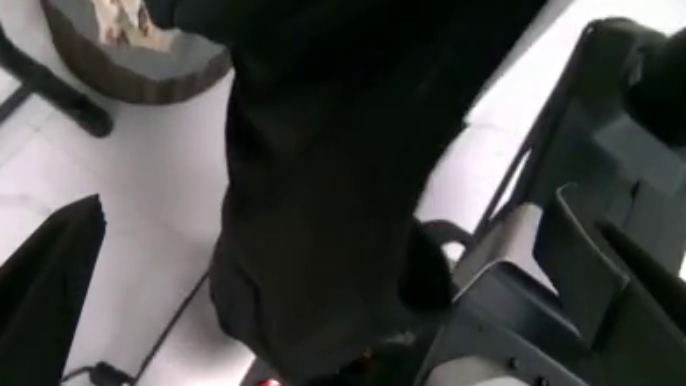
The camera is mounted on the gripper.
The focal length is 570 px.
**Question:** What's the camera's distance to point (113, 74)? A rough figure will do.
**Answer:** 82 cm

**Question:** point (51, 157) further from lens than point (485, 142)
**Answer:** no

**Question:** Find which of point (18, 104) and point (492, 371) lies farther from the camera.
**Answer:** point (18, 104)

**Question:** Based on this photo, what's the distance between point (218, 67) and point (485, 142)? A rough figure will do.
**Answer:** 50 cm

